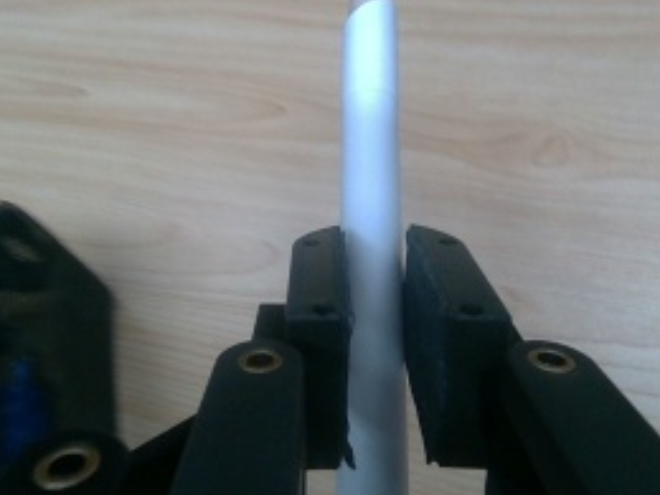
> If I'm looking through this camera, how far away is the case near (16,366) (cm)?
13.4
> Find out if the spot at pixel (658,288) is farther than 39 cm from the camera
Return a boolean.
false
> What's the range from the camera to the pen near (371,163) (cm)?
11.0
> How far off is the spot at pixel (470,133) from whoever took this picture (cm)?
20.9
